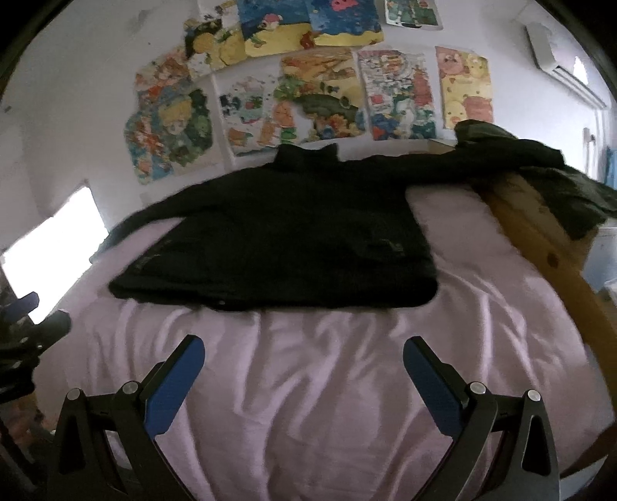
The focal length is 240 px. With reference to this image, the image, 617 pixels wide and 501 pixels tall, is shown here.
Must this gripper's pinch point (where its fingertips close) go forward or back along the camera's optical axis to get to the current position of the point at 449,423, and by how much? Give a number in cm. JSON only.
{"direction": "back", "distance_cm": 7.1}

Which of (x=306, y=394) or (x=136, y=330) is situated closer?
(x=306, y=394)

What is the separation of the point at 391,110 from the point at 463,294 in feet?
2.556

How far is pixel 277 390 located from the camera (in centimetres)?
17.3

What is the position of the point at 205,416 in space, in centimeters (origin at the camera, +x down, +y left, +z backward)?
(12.8, 8.6, -16.2)

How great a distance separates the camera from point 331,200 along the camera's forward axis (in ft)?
1.527

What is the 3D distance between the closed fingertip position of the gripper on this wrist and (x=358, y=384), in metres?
0.074

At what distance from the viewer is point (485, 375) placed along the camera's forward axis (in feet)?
0.395

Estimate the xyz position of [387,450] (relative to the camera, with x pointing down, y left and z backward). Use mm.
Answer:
(125, -56, -120)

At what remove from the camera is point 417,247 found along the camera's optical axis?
244 millimetres

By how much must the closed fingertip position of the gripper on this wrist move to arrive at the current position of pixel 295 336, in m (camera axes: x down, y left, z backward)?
(0.026, 0.011, -0.084)

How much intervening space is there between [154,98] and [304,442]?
1.187 metres

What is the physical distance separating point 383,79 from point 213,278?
33.17 inches

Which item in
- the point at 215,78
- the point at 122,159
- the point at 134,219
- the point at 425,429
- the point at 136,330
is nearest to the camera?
the point at 425,429

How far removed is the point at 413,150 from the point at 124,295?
95.6 centimetres

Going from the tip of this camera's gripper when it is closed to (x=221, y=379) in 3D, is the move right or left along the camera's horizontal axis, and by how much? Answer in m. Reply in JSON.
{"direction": "left", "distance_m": 0.075}

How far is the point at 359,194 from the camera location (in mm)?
470

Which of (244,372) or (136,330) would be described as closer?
(244,372)

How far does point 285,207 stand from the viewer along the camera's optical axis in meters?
0.471

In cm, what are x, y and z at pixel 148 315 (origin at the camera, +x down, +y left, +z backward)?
(6.1, 20.4, -25.6)

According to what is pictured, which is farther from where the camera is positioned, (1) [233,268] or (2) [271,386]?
(1) [233,268]

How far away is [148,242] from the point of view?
461 mm

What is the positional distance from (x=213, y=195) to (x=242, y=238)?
0.284 m

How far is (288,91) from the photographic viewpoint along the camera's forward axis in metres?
0.670

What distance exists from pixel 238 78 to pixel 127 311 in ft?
2.776

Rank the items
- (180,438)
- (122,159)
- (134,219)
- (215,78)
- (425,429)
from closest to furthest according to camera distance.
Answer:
(425,429)
(180,438)
(134,219)
(215,78)
(122,159)

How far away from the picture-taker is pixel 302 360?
191 mm
